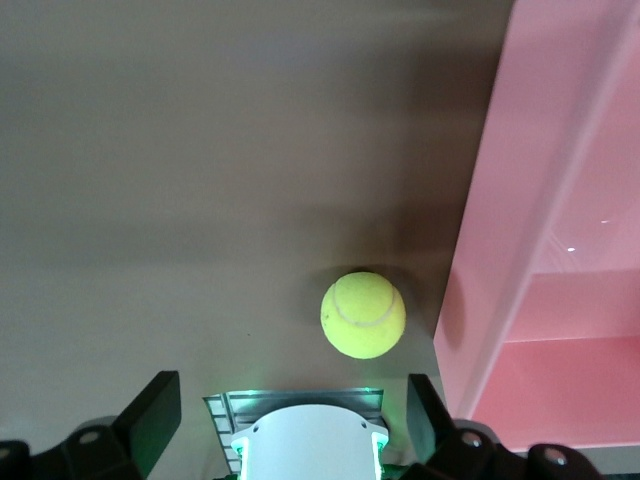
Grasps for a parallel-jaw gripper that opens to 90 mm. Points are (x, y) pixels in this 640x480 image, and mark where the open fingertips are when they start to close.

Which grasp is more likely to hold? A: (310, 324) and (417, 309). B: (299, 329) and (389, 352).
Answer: A

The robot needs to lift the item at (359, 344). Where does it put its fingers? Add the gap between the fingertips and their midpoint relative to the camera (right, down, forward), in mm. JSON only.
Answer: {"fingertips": [[322, 339], [409, 279]], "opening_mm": 87, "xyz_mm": [31, 52, 291]}

